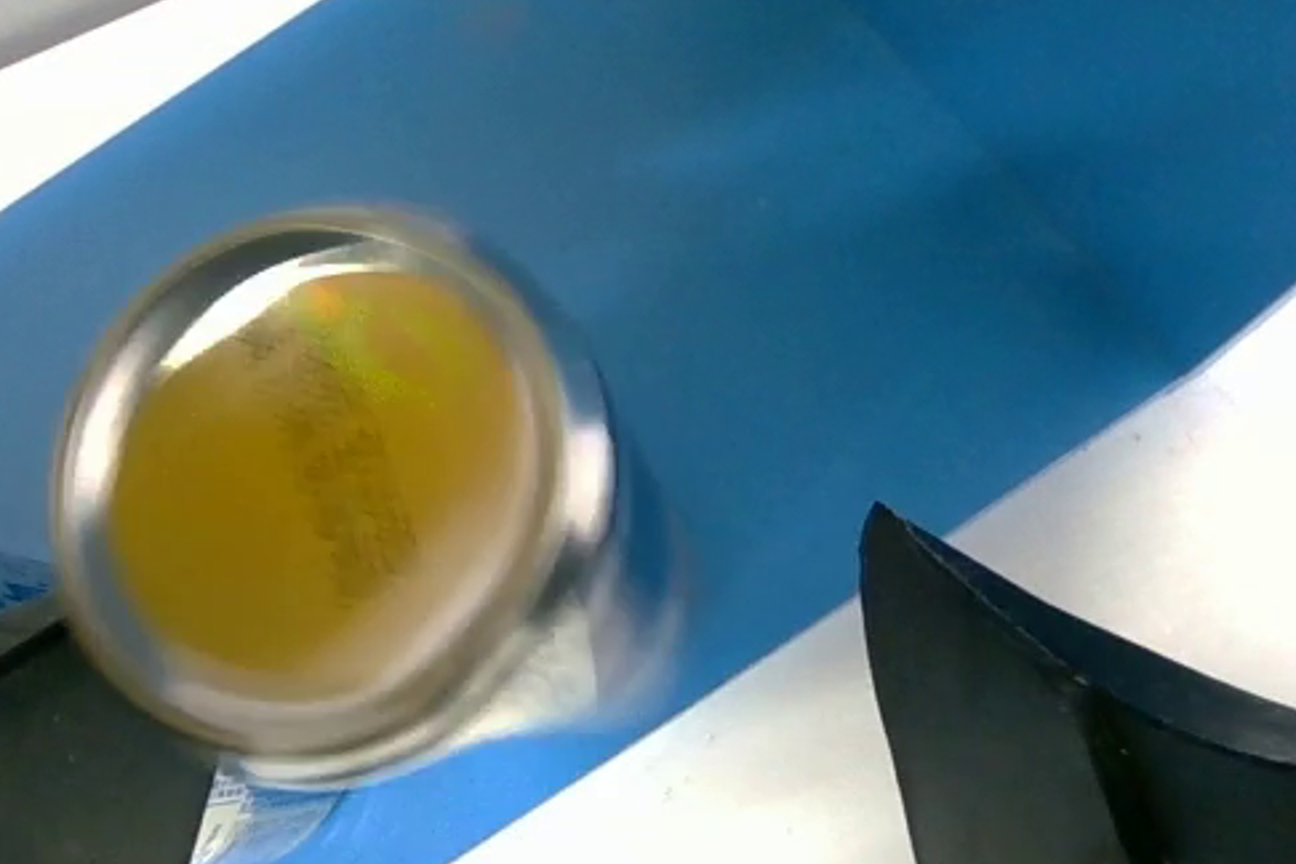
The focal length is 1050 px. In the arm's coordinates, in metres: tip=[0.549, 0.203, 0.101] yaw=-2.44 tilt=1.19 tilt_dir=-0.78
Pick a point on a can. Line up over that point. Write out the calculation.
Can: pixel (358, 513)
Spot straight below the gripper: (645, 599)
Error right in the image ≈ -0.001 m
Error up in the image ≈ -0.009 m (as if seen from straight overhead; perspective puts the point's pixel above the landing spot)
Image right, in the arm's axes = (cos(yaw), sin(yaw)) = (cos(-2.44), sin(-2.44)) = (-0.764, -0.645)
Image up, in the arm's axes = (-sin(yaw), cos(yaw)) = (0.645, -0.764)
Move = error right · image right + error up · image up = -0.001 · (-0.764, -0.645) + (-0.009) · (0.645, -0.764) = (-0.005, 0.008) m
Target = tip + move = (0.549, 0.203) + (-0.005, 0.008) = (0.544, 0.211) m
Length of the move = √((-0.005)² + 0.008²) = 0.009 m
Already lined up (within 0.02 m)? 0.009 < 0.02, so yes
